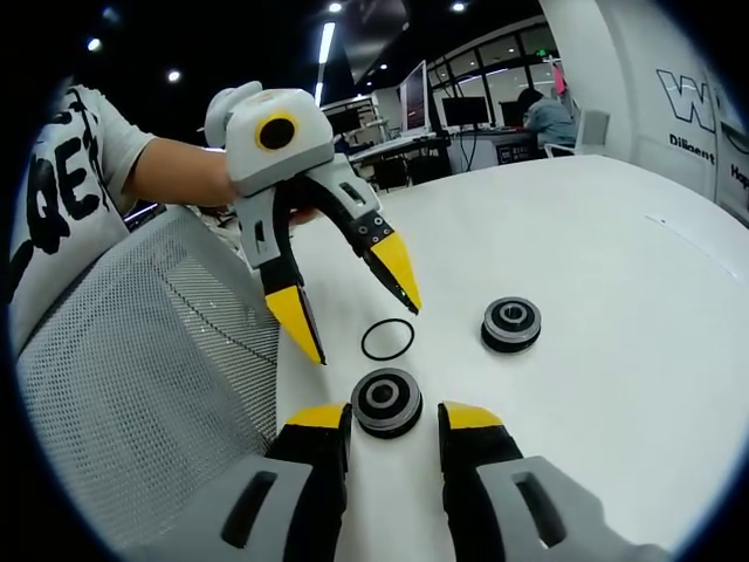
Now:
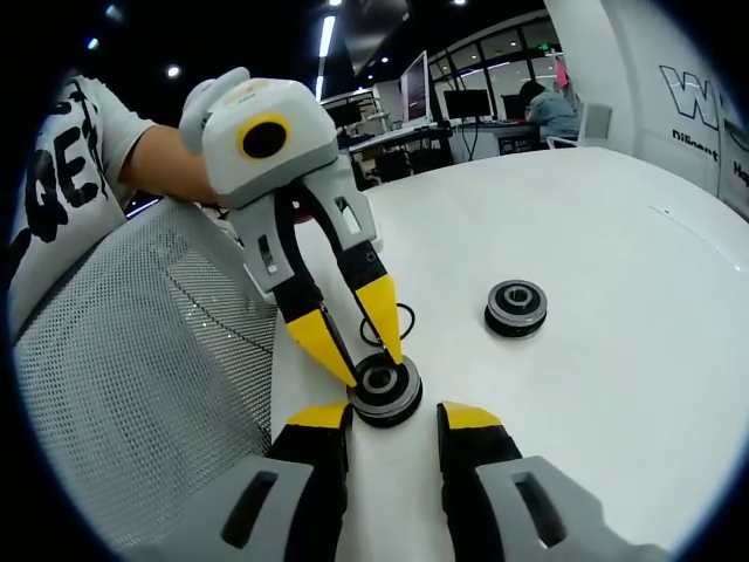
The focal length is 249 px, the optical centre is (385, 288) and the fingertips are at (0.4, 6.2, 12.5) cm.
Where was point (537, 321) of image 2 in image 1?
[532, 337]
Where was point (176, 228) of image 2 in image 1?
[177, 239]
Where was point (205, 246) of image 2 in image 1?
[205, 255]
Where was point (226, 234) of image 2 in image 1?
[226, 243]
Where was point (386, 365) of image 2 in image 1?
[388, 381]
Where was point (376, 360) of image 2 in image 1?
[379, 375]
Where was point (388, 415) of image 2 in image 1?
[390, 428]
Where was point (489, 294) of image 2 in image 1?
[485, 311]
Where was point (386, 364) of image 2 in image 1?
[388, 379]
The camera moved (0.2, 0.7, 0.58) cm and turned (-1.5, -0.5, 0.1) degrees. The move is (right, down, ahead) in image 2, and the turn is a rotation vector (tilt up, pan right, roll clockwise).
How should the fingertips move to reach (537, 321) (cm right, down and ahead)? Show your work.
In image 1: (532, 337)
Lens distortion: too large to triangulate
Estimated depth ≈ 13.1 cm
Right of the camera ≈ 9.3 cm
Down from the camera ≈ 2.0 cm
Offset = (right, down, depth) − fingertips = (9.3, 2.0, 13.1) − (0.4, 6.2, 12.5) = (8.9, -4.2, 0.6) cm
Between the fingers? no
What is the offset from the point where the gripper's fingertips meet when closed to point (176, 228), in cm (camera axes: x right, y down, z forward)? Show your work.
In image 1: (177, 239)
Lens distortion: too large to triangulate
Estimated depth ≈ 18.4 cm
Right of the camera ≈ -21.7 cm
Down from the camera ≈ -6.2 cm
Offset = (right, down, depth) − fingertips = (-21.7, -6.2, 18.4) − (0.4, 6.2, 12.5) = (-22.1, -12.4, 5.9) cm
Between the fingers? no
